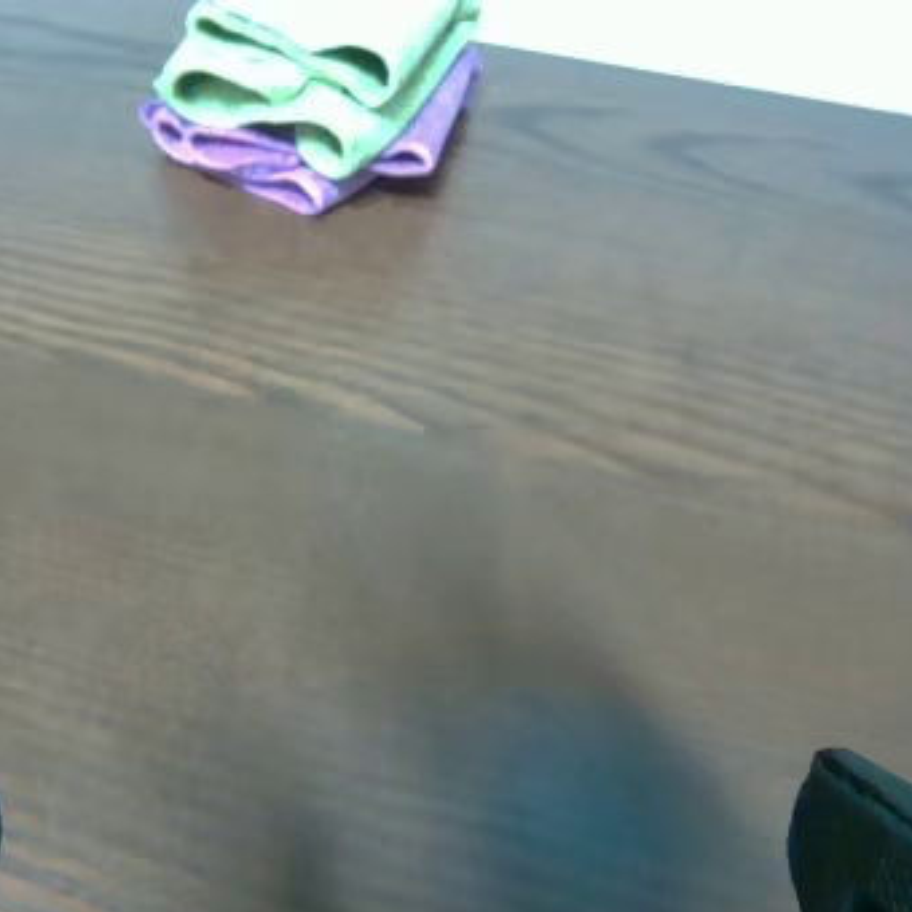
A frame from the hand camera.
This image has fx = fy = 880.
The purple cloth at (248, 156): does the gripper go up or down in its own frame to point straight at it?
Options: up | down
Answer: up
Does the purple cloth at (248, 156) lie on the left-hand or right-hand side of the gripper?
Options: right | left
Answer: left
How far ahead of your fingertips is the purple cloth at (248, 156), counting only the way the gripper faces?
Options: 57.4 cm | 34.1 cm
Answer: 34.1 cm
